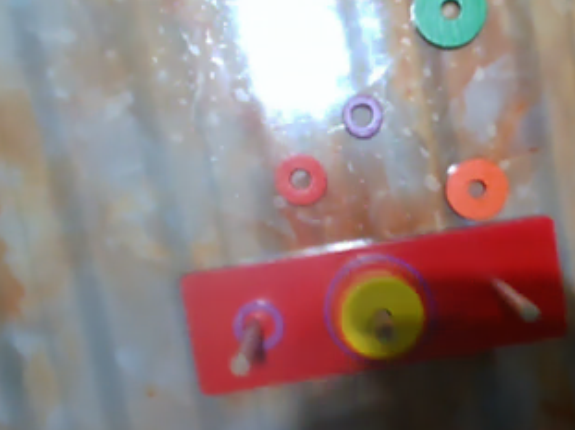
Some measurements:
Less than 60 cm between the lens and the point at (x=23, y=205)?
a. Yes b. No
a.
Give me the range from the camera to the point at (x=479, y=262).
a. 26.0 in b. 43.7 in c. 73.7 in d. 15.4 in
d.
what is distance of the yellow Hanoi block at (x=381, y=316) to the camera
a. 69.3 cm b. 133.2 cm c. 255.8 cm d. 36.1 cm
d.
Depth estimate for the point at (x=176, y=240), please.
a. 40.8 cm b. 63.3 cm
a.
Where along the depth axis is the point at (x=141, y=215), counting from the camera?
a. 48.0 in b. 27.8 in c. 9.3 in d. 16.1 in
d.
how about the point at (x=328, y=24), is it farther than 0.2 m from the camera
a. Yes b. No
a.
